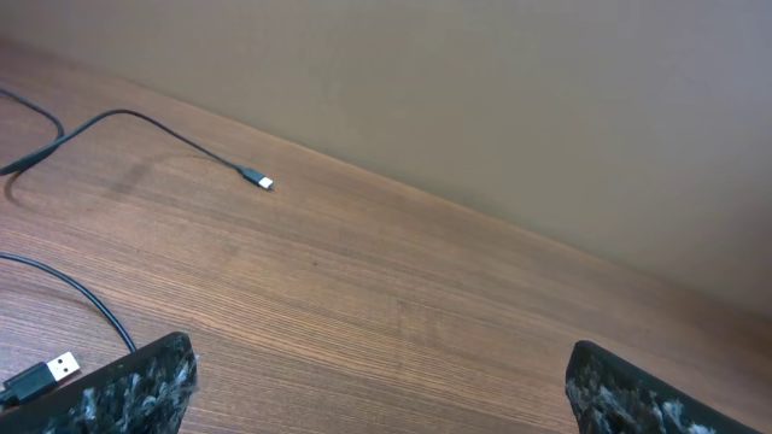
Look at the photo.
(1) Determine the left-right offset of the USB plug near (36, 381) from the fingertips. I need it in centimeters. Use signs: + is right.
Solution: -18.9
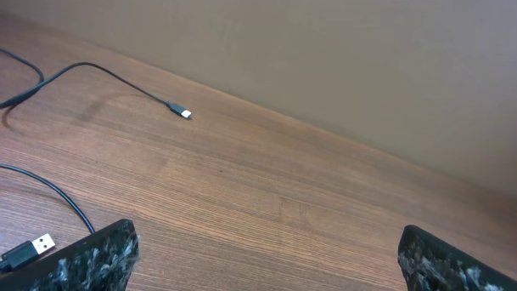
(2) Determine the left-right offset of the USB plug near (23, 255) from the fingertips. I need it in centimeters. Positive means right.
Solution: -19.0
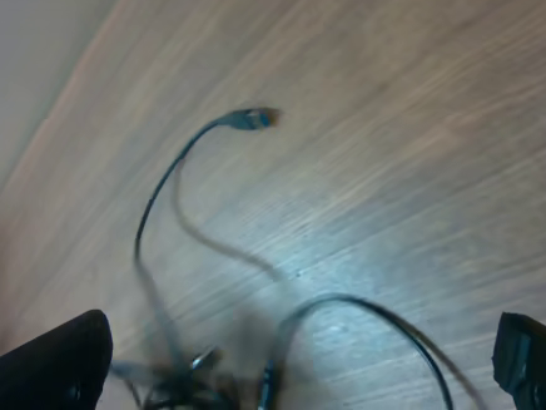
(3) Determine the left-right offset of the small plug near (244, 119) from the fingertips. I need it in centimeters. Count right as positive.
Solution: -5.0
